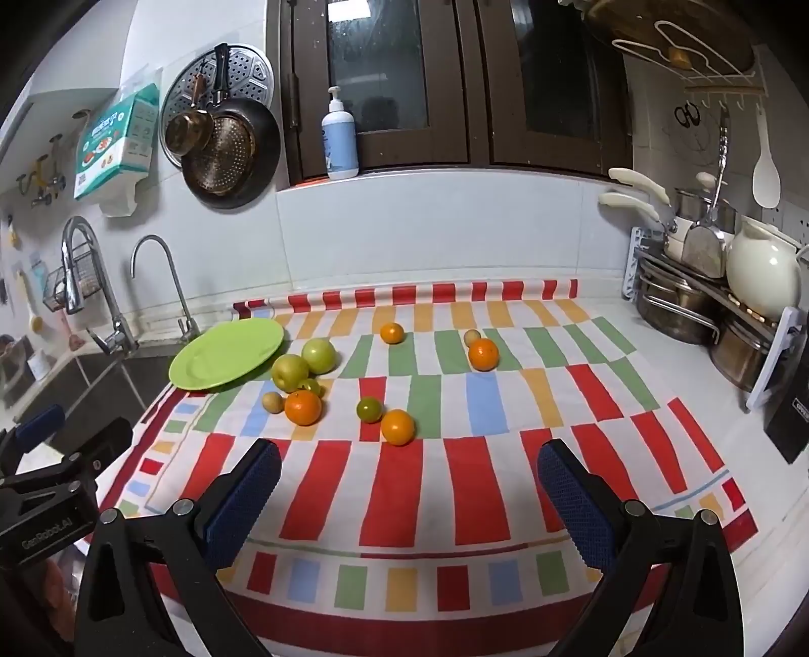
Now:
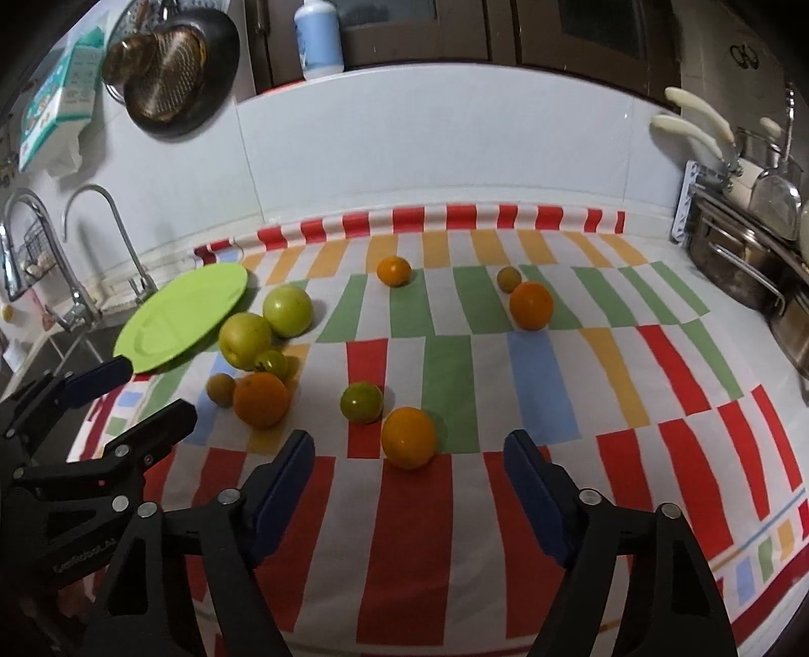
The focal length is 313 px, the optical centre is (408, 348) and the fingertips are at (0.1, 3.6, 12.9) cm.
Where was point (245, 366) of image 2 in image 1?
[290, 388]
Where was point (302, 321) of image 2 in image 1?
[329, 364]
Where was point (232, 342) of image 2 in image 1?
[283, 372]
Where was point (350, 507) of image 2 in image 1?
[359, 470]
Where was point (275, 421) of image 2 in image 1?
[313, 421]
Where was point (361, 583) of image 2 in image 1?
[363, 512]
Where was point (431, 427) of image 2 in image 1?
[410, 419]
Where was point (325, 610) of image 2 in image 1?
[339, 528]
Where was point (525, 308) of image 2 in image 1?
[478, 357]
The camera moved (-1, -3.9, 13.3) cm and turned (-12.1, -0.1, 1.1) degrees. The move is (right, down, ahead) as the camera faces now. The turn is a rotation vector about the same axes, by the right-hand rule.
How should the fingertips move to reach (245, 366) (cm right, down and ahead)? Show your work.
In image 1: (290, 388)
Lens distortion: too large to triangulate
Depth ≈ 23.7 cm
Right of the camera ≈ -13.7 cm
Down from the camera ≈ 1.5 cm
Offset = (right, down, depth) − fingertips = (-13.7, 1.5, 23.7) − (0.1, 3.6, 12.9) = (-13.8, -2.1, 10.8) cm
If I closed now, would that point be between the fingertips? no
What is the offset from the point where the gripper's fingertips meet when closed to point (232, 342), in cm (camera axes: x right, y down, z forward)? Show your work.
In image 1: (283, 372)
Lens distortion: too large to triangulate
Depth ≈ 22.6 cm
Right of the camera ≈ -14.4 cm
Down from the camera ≈ -0.4 cm
Offset = (right, down, depth) − fingertips = (-14.4, -0.4, 22.6) − (0.1, 3.6, 12.9) = (-14.5, -4.0, 9.7) cm
If I closed now, would that point be between the fingertips? no
